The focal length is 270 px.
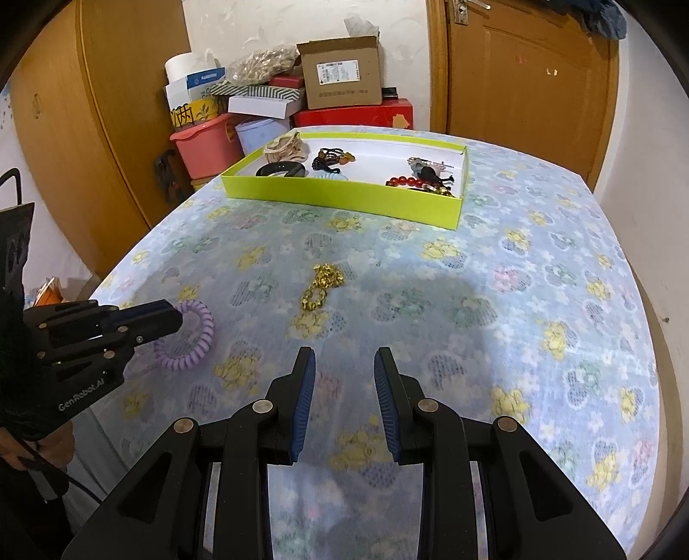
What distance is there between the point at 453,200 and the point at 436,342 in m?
0.12

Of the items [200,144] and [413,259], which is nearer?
[413,259]

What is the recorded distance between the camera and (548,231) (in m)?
0.21

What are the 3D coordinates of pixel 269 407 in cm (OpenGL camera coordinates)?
(-2.3, -3.7, -7.4)

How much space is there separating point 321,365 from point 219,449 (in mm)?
91

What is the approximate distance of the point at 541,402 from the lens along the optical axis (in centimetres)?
11.2

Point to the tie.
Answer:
[190,345]

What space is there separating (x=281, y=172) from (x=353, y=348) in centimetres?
26.7

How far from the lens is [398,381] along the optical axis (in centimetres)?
9.0

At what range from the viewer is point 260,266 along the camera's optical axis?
0.21m

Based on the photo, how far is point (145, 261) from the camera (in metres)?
0.24

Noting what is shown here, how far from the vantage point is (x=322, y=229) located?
232 mm

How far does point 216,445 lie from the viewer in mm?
61

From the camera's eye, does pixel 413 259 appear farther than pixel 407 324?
Yes

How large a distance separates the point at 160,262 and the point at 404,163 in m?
0.32

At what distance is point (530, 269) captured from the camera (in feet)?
0.58

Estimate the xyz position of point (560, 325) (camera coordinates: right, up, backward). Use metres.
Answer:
(0.156, -0.026, -0.142)
